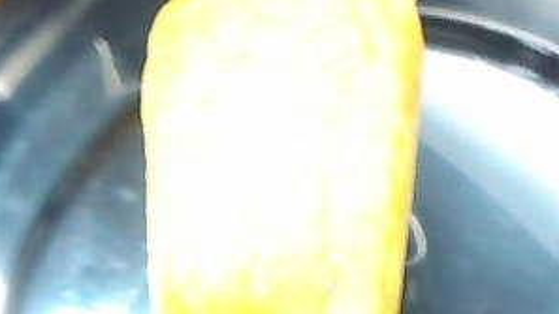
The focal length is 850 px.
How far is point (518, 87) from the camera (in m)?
0.177
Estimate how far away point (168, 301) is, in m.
0.108
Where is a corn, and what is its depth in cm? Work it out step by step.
Location: (281, 290)
Opposite edges: (151, 288), (401, 288)
Size in the image = 401 - 151 = 250 px
Physical size ≈ 3.2 cm
Distance from the camera = focal length · physical size / size in the image = 850 · 3.2 / 250 = 10.9 cm
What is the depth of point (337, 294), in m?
0.104
